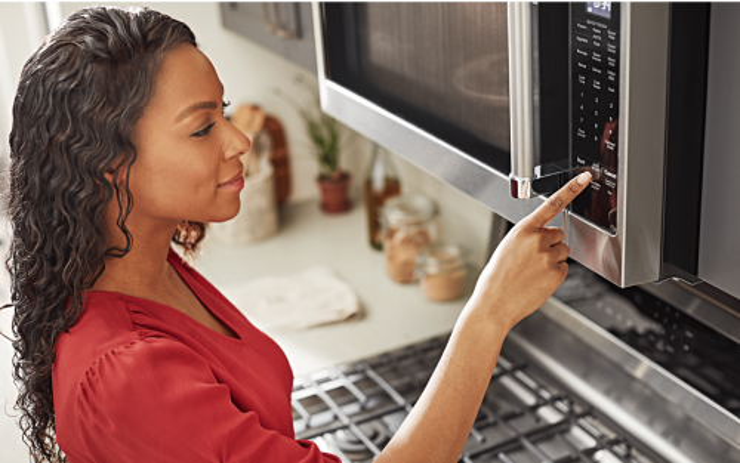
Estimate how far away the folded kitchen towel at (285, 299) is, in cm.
157.4
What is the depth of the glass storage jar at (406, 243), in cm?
162.2
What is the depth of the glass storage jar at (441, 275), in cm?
152.1
